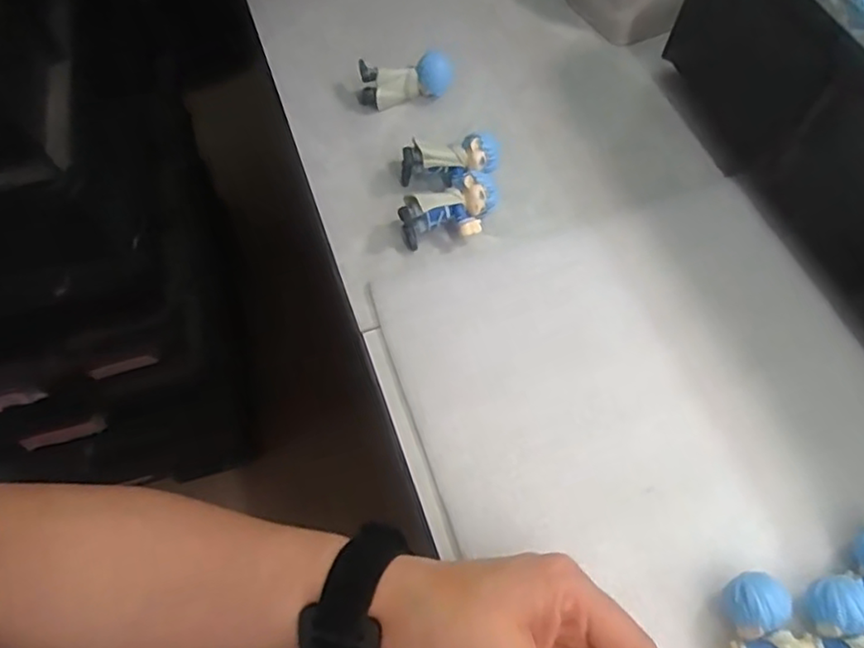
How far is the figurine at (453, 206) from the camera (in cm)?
38.5
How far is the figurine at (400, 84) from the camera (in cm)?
44.2
